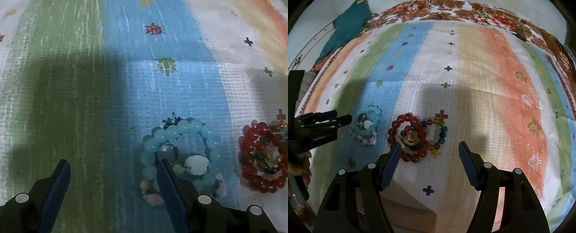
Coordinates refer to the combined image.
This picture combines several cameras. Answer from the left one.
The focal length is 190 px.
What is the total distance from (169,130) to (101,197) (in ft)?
0.25

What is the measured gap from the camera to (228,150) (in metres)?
0.15

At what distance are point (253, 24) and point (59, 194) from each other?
336mm

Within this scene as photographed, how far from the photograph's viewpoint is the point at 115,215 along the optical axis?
119 millimetres

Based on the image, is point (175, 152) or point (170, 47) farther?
point (170, 47)

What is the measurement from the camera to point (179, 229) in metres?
0.07

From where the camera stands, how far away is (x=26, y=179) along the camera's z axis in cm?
11.4

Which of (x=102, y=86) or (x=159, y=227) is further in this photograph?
(x=102, y=86)

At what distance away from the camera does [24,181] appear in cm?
11.3

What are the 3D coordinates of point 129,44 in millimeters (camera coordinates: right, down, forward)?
(-12, -73, 178)

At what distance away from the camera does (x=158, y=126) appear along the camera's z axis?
0.15 meters

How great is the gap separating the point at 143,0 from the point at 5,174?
0.25 meters

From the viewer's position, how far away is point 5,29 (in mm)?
162

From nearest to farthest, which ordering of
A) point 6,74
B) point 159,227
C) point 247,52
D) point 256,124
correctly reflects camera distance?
1. point 159,227
2. point 6,74
3. point 256,124
4. point 247,52

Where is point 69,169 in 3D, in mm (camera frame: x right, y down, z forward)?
(-45, 33, 105)

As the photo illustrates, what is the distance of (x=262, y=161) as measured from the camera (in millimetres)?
156

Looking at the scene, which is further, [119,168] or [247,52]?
[247,52]

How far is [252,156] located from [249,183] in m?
0.03

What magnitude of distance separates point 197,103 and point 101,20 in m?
0.14

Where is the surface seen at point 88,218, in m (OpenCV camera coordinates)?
(-0.037, 0.074, 0.114)

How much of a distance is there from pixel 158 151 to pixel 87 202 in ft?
0.21

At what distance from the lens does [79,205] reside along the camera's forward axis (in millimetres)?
116

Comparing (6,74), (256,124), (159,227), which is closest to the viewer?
(159,227)
